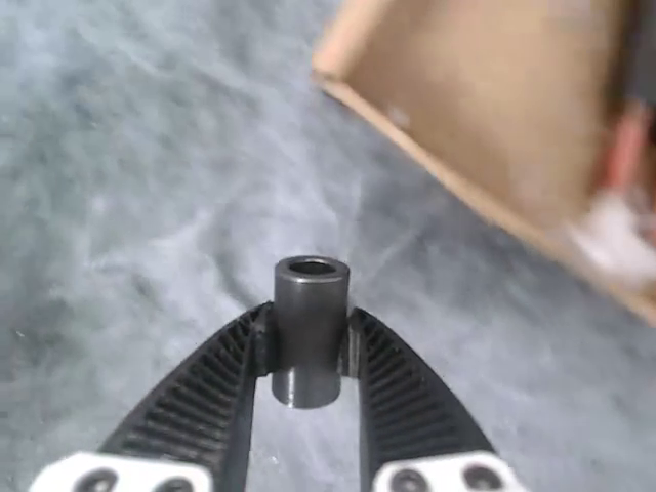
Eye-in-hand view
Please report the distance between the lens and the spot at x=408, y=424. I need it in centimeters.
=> Approx. 8.7 centimeters.
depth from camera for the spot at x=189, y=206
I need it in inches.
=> Approx. 6.2 inches.
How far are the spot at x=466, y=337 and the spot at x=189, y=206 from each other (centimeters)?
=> Approx. 10.9 centimeters.
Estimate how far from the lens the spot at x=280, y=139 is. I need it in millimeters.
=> Approx. 151 millimeters.
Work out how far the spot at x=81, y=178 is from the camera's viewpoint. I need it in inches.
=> Approx. 6.1 inches.
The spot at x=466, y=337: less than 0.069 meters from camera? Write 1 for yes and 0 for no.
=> 0
